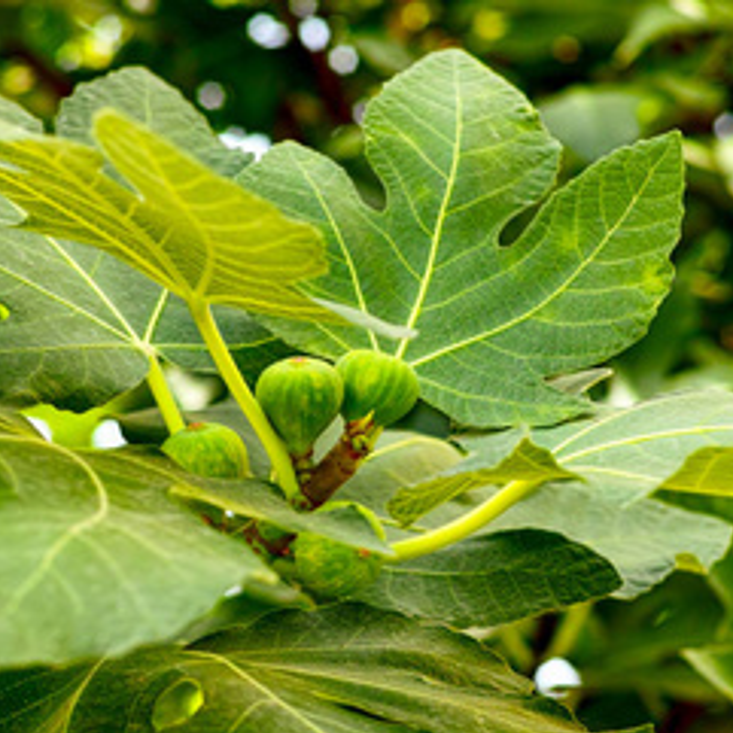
The distance from the camera to the surface at (573, 518) is 0.681m.
The estimated depth of the lobed leaf near (494, 579) from the camera is 0.671m.
The z-distance from the camera to the light green leaf near (89, 202) is 0.574m.
